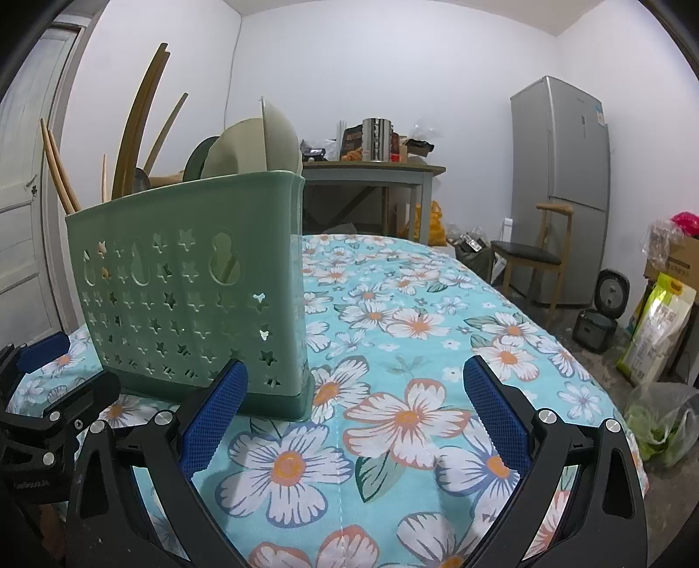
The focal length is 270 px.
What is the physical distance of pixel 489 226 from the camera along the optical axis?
77.03 inches

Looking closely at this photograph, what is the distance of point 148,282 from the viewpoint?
11.6 cm

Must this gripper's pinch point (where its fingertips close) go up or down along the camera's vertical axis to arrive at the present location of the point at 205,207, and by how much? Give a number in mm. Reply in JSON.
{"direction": "up", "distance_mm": 73}

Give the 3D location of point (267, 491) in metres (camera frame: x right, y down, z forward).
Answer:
(-0.041, 0.094, 0.092)

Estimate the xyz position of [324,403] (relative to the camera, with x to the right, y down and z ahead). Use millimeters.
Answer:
(-21, 74, 161)

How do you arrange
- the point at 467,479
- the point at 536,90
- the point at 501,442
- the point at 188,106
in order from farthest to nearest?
the point at 188,106 → the point at 536,90 → the point at 467,479 → the point at 501,442

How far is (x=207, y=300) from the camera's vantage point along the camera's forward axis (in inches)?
4.75

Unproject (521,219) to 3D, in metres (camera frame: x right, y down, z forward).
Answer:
(1.264, -0.531, 1.740)

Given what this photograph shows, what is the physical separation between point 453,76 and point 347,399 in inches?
97.51

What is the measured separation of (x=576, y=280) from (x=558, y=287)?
0.524m

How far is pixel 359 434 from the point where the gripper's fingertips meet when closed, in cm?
4.6

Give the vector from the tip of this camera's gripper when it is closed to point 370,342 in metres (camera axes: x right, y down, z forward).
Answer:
(0.011, 0.011, 0.101)

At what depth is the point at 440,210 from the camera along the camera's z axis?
1794 millimetres

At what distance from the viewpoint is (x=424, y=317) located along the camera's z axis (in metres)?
0.278

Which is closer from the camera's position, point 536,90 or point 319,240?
point 319,240

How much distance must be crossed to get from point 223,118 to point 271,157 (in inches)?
110.21

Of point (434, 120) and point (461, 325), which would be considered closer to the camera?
point (461, 325)

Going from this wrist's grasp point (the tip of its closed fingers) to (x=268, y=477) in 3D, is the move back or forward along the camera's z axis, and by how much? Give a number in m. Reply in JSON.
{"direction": "back", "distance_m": 0.029}

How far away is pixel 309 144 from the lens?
5.520 ft

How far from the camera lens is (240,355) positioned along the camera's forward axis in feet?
0.434

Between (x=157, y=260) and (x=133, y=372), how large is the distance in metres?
0.095

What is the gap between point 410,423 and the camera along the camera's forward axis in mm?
143

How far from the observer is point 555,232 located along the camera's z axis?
1.316 m

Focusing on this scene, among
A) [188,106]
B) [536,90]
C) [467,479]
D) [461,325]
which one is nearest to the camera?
[467,479]

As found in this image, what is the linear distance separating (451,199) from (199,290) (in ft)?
6.917

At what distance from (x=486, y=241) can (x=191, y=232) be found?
2077 mm
